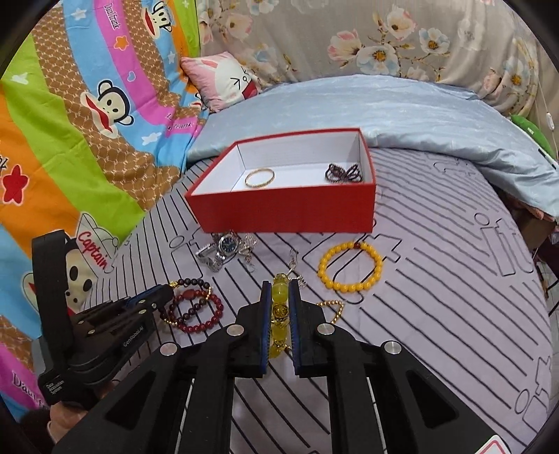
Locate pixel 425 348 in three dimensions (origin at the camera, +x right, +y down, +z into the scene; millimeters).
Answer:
(120, 94, 132)

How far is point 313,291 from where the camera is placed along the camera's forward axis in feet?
0.661

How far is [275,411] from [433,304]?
0.543 ft

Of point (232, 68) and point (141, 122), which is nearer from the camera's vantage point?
point (141, 122)

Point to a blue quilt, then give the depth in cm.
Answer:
[383, 111], 45.7 cm

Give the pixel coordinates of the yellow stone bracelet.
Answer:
[280, 306]

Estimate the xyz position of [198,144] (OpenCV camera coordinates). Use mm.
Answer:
(-224, -245, 522)

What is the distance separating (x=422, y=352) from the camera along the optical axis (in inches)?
5.12

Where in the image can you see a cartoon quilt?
[70,122]

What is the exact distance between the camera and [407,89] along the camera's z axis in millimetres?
652

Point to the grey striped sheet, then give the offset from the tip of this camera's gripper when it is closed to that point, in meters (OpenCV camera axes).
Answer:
(436,296), offset (0.146, 0.022, 0.030)

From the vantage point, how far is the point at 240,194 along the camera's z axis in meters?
0.232

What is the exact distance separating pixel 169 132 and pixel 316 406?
2.428ft

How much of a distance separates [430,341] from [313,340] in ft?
0.460

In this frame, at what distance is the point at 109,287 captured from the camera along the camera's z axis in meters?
0.260

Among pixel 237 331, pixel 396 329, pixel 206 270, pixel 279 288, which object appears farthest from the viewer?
pixel 206 270

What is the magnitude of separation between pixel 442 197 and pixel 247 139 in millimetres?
343

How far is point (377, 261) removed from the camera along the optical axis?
0.658ft

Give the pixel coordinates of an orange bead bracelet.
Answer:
(349, 266)

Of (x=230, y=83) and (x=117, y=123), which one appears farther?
(x=230, y=83)

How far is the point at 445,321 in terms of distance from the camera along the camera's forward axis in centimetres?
14.0

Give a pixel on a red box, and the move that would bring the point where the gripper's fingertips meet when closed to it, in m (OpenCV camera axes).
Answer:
(286, 209), offset (0.005, -0.064, 0.105)

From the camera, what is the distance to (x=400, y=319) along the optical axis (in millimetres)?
158
